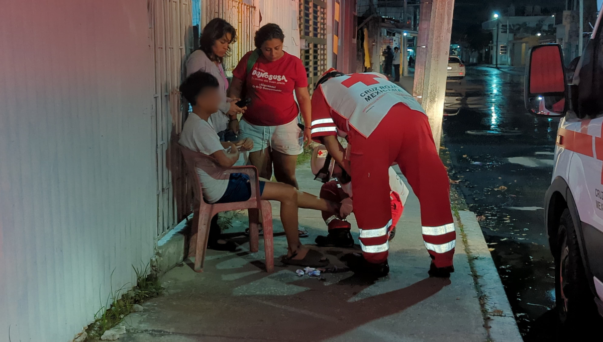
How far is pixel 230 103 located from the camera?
497 centimetres

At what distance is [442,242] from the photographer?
13.1 feet

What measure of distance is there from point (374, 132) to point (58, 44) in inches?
78.4

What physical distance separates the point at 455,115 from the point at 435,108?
7.80 meters

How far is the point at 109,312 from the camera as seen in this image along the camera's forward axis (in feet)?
11.2

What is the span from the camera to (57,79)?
2.78m

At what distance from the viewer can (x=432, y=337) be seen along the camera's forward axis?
10.8ft

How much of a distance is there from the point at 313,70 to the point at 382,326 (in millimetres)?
8927

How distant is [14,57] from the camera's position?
247 cm

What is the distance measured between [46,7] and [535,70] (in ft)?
8.12

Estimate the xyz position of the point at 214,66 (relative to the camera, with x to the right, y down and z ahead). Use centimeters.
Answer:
(-67, -81, 462)

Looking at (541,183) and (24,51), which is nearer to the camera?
(24,51)

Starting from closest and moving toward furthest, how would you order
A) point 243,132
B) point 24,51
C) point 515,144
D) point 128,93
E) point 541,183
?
point 24,51 < point 128,93 < point 243,132 < point 541,183 < point 515,144

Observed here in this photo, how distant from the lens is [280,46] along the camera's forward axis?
5.01 metres

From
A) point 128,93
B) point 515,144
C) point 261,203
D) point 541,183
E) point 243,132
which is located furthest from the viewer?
point 515,144

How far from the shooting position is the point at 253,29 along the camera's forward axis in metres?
6.93

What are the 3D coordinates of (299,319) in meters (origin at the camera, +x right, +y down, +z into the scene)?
(-0.01, 0.88, 3.53)

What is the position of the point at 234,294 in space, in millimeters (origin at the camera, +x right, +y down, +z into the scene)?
(-438, 808, 3883)

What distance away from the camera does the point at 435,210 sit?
396 cm

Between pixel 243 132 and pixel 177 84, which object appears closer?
pixel 177 84

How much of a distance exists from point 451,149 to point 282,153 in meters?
6.53

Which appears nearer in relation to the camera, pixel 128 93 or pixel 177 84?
pixel 128 93

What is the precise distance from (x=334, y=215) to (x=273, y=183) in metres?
0.75
